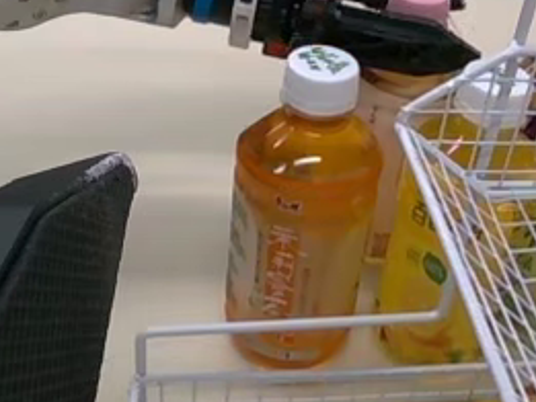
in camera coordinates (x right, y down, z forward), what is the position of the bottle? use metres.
[-0.016, 0.021, 0.342]
